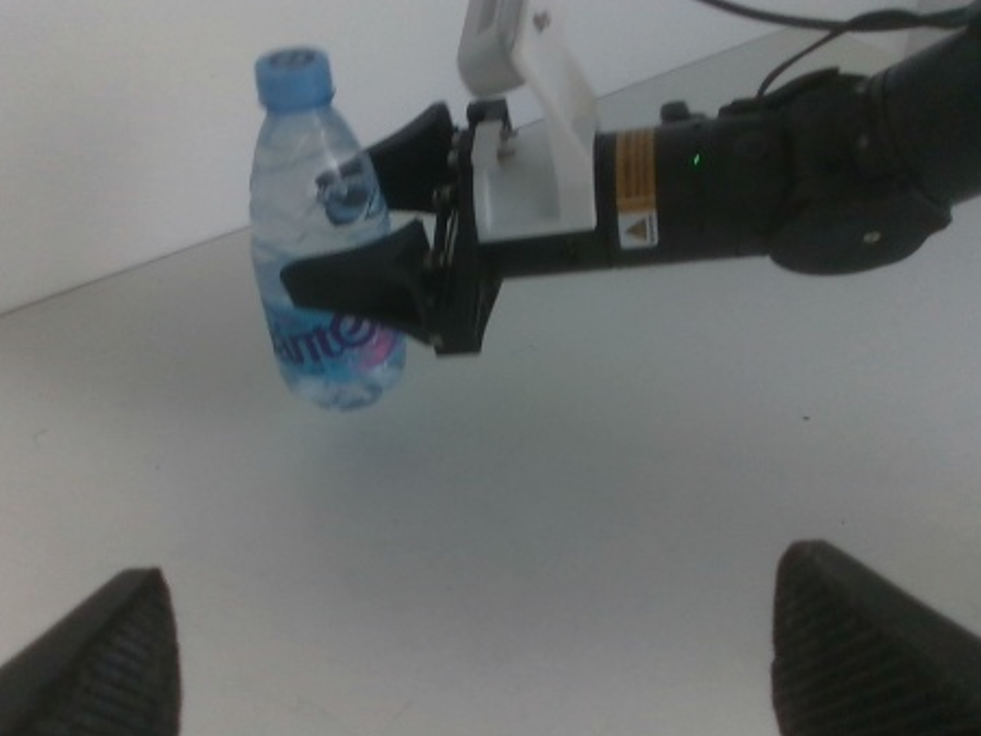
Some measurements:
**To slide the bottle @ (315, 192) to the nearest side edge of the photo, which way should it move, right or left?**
Left.

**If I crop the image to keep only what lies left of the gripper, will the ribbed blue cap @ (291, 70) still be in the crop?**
Yes.

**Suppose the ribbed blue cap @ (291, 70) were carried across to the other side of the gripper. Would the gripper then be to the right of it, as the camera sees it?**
No.

